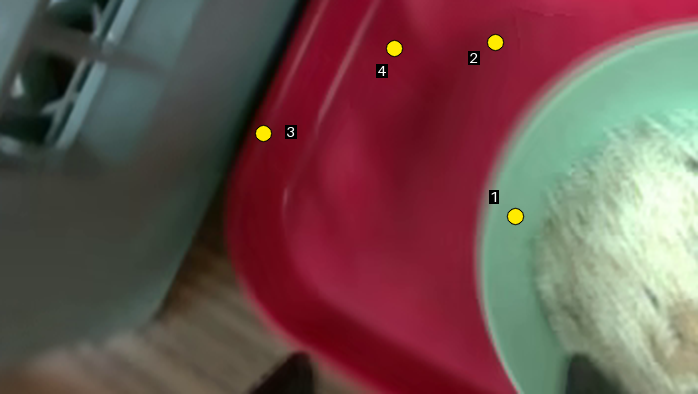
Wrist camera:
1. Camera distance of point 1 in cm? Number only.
18.1
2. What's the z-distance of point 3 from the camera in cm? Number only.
21.4
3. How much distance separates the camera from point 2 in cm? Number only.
20.5
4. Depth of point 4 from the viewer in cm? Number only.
21.5
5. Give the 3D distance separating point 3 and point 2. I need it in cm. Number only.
8.2
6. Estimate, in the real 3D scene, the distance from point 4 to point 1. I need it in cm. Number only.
7.3
